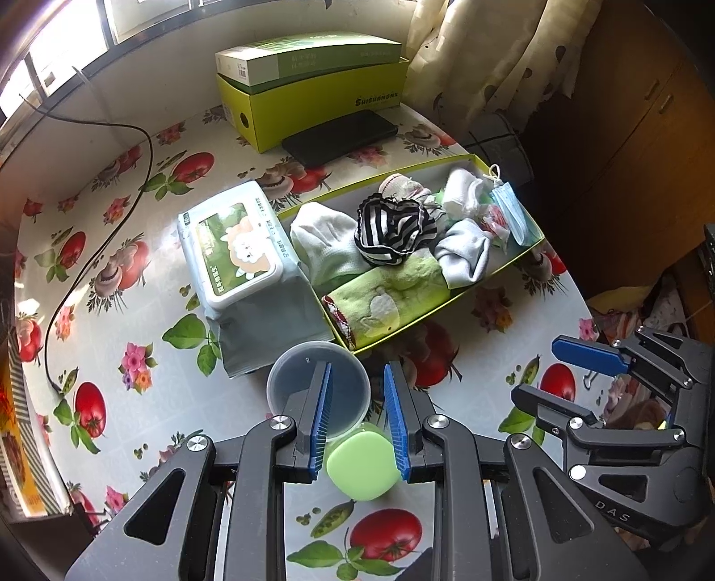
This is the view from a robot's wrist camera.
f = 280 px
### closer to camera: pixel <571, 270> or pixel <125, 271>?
Pixel <125, 271>.

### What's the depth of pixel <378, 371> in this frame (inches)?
~9.5 inches.

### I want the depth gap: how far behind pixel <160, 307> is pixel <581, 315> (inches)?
~1.7 inches.

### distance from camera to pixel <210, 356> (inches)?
~9.1 inches.

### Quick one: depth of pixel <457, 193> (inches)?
~10.8 inches.

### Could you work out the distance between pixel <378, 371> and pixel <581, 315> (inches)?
~11.7 inches.

